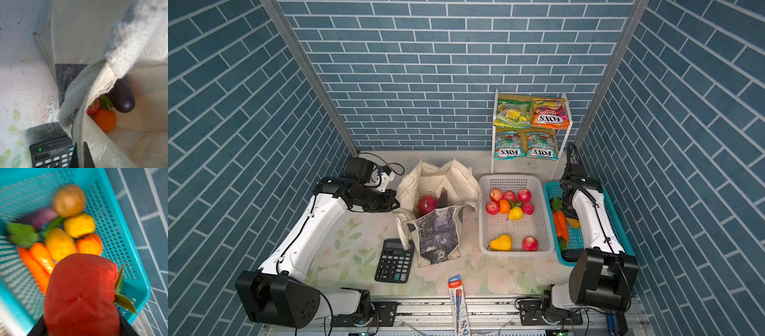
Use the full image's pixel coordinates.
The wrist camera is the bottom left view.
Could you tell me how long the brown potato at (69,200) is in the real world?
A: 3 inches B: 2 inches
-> A: 3 inches
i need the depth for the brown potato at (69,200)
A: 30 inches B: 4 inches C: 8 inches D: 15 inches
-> C: 8 inches
